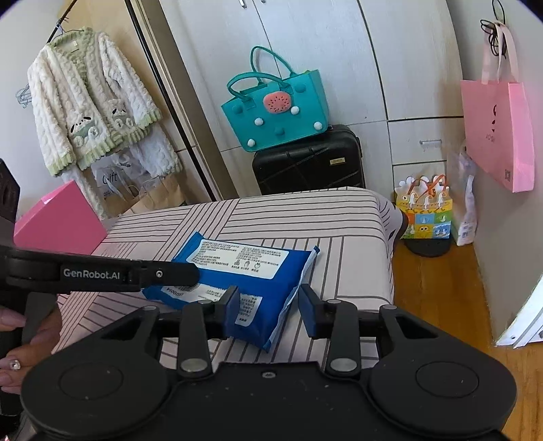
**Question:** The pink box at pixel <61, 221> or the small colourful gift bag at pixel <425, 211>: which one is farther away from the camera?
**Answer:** small colourful gift bag

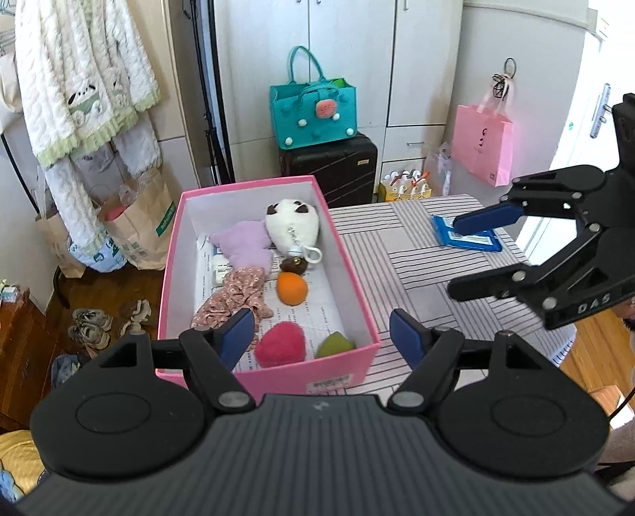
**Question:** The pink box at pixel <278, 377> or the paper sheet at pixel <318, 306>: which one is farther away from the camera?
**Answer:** paper sheet

